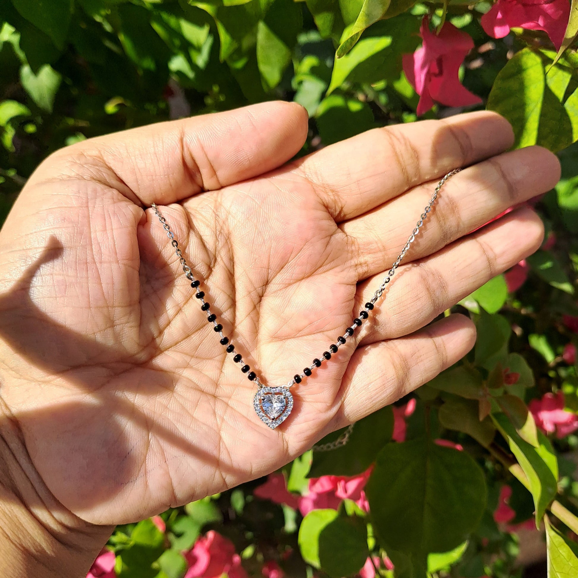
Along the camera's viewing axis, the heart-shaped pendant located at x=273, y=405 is 23.9 cm out.
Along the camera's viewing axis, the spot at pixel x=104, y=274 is 22.8 cm out.
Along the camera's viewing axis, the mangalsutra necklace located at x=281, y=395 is 24.2 cm out.
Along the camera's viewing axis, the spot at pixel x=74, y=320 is 22.4 cm out.
